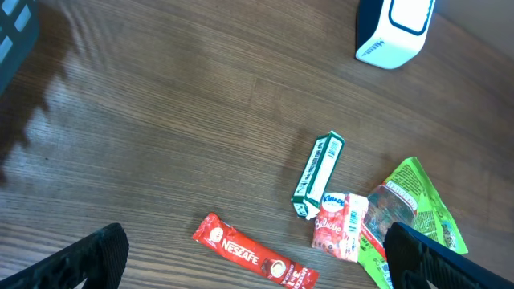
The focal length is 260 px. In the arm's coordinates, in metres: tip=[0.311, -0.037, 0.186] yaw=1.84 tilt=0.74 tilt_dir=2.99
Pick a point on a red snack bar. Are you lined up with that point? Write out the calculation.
Red snack bar: pixel (217, 235)
Going straight down, the gripper lands at: (189, 211)
Error right in the image ≈ 0.029 m
Error up in the image ≈ -0.024 m
Image right, in the arm's axes = (cos(yaw), sin(yaw)) = (cos(1.84), sin(1.84)) = (-0.266, 0.964)
Image up, in the arm's axes = (-sin(yaw), cos(yaw)) = (-0.964, -0.266)
Move = error right · image right + error up · image up = 0.029 · (-0.266, 0.964) + (-0.024) · (-0.964, -0.266) = (0.015, 0.034) m
Goal = tip + move = (0.311, -0.037) + (0.015, 0.034) = (0.326, -0.003) m
Length of the move = √(0.015² + 0.034²) = 0.037 m
Lined up (within 0.02 m)? 0.037 ≥ 0.02, so no
